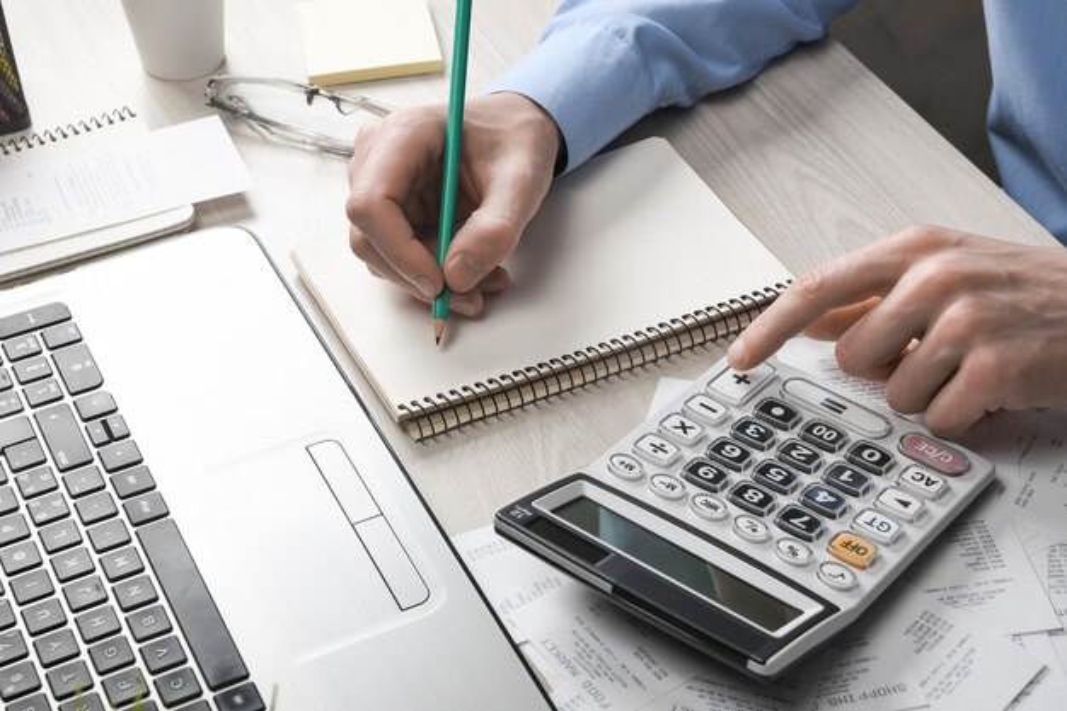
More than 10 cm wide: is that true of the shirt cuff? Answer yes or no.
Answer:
No.
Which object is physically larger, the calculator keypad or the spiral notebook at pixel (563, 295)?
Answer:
spiral notebook
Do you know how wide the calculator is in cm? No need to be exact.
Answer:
14
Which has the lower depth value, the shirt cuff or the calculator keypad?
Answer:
calculator keypad
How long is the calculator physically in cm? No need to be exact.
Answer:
22
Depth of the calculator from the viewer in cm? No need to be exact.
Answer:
94
